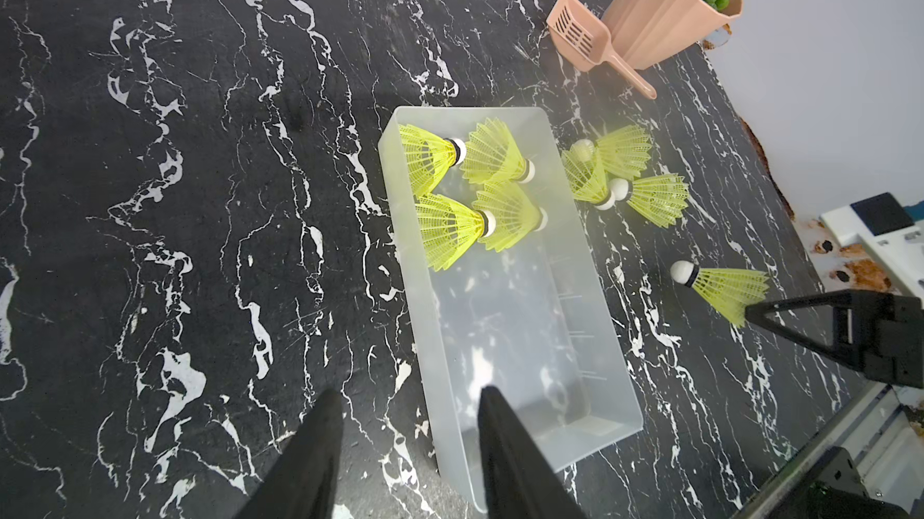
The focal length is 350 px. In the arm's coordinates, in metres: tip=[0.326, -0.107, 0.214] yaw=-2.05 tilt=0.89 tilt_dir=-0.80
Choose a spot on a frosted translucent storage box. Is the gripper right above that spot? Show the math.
Frosted translucent storage box: at (509, 316)
Where the gripper would land: (320, 369)
Offset right in the picture ≈ 0.177 m
Offset up in the picture ≈ 0.041 m
Picture right, in the arm's axes = (cos(yaw), sin(yaw)) = (cos(-2.05), sin(-2.05)) = (-0.461, -0.887)
Picture up, in the arm's axes = (-sin(yaw), cos(yaw)) = (0.887, -0.461)
Move = offset right · picture right + offset up · picture up = 0.177 · (-0.461, -0.887) + 0.041 · (0.887, -0.461) = (-0.045, -0.176) m
Target = tip + move = (0.326, -0.107) + (-0.045, -0.176) = (0.281, -0.283) m
Distance to move = √((-0.045)² + (-0.176)²) = 0.182 m
Lined up (within 0.02 m)? 0.182 ≥ 0.02, so no
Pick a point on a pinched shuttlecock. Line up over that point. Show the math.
Pinched shuttlecock: at (432, 153)
Where the gripper would land: (320, 369)
Offset right in the picture ≈ 0.074 m
Offset up in the picture ≈ 0.160 m
Picture right, in the arm's axes = (cos(yaw), sin(yaw)) = (cos(-2.05), sin(-2.05)) = (-0.461, -0.887)
Picture up, in the arm's axes = (-sin(yaw), cos(yaw)) = (0.887, -0.461)
Move = offset right · picture right + offset up · picture up = 0.074 · (-0.461, -0.887) + 0.160 · (0.887, -0.461) = (0.108, -0.139) m
Target = tip + move = (0.326, -0.107) + (0.108, -0.139) = (0.434, -0.246) m
Distance to move = √(0.108² + (-0.139)²) = 0.176 m
Lined up to begin with (within 0.02 m)? 0.176 ≥ 0.02, so no
